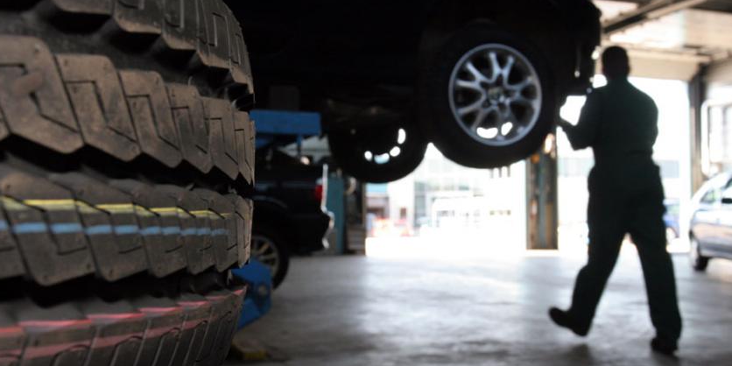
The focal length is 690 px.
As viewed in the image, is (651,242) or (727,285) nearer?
(651,242)

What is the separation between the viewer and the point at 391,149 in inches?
180

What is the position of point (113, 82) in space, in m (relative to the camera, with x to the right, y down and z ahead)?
(-0.29, -0.12, 0.80)

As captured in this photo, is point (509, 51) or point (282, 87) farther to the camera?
point (282, 87)

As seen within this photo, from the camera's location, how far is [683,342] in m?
3.47

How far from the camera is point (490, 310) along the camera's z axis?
4.57 metres

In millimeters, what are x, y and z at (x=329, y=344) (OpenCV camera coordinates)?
(-177, 789, 3347)

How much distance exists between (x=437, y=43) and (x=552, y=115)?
27.3 inches

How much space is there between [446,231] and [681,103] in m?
11.2

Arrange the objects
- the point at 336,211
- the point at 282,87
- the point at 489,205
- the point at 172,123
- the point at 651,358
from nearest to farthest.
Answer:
the point at 172,123 → the point at 651,358 → the point at 282,87 → the point at 336,211 → the point at 489,205

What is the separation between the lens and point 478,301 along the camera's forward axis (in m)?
5.05

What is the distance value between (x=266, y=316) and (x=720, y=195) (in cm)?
642

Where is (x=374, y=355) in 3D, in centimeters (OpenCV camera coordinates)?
(4, 77, 307)

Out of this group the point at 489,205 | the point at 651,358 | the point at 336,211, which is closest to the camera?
the point at 651,358

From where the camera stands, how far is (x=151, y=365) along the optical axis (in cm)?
87

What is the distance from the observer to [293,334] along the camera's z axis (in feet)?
11.9

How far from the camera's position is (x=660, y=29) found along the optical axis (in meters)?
14.0

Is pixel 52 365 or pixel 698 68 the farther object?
pixel 698 68

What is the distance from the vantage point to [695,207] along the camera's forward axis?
9108 millimetres

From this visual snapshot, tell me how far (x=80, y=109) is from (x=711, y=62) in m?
19.8

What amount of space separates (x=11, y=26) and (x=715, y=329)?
403 cm

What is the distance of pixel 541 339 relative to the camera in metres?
3.50

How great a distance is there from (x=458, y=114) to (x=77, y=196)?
266 centimetres
